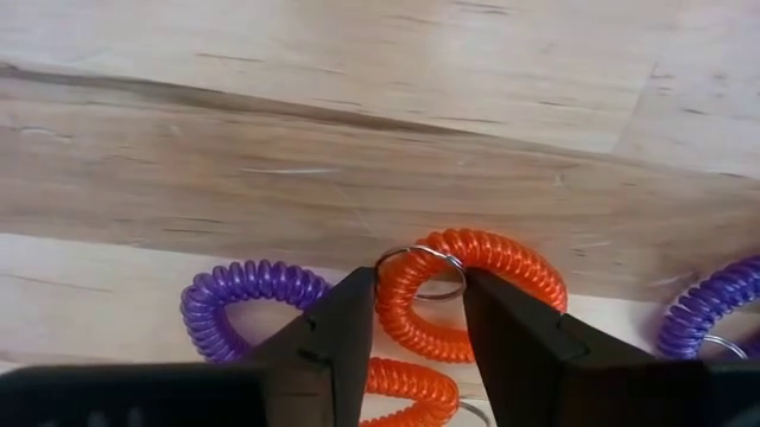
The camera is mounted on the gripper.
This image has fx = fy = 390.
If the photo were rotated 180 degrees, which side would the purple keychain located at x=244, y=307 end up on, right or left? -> Right.
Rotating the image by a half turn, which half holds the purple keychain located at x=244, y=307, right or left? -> Right.
